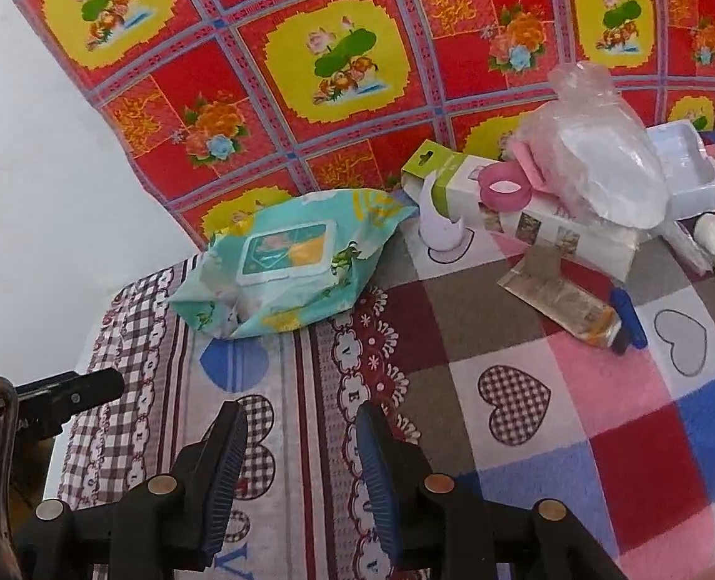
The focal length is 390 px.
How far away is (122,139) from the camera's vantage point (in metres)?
0.296

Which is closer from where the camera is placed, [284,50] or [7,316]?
[284,50]

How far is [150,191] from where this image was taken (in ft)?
1.145

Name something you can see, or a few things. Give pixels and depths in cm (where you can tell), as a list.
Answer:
- heart-patterned cloth (522, 394): 22.9 cm
- crumpled clear plastic bag (591, 157)
- teal wet-wipe pack (291, 263): 32.7 cm
- torn brown sachet (560, 294): 25.9 cm
- white tray (691, 175)
- white-and-green carton (549, 230): 27.3 cm

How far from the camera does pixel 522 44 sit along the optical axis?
278 millimetres

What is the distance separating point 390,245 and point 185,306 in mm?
196

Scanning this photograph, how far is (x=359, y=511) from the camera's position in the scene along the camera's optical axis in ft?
0.691

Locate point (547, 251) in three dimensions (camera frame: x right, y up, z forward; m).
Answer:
(0.148, 0.031, 0.274)

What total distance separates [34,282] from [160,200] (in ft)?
0.933

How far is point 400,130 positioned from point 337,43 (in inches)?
4.15

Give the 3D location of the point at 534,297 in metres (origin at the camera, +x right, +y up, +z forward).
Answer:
(0.133, -0.004, 0.267)

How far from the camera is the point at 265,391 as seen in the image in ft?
0.944

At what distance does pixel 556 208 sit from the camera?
0.265 metres

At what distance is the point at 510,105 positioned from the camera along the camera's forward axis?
32.8 centimetres

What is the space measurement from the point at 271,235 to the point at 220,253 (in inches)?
2.03

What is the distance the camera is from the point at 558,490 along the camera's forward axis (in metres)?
0.183

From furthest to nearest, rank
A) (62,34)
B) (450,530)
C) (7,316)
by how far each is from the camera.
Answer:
1. (7,316)
2. (62,34)
3. (450,530)

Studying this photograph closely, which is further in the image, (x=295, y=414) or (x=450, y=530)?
(x=295, y=414)
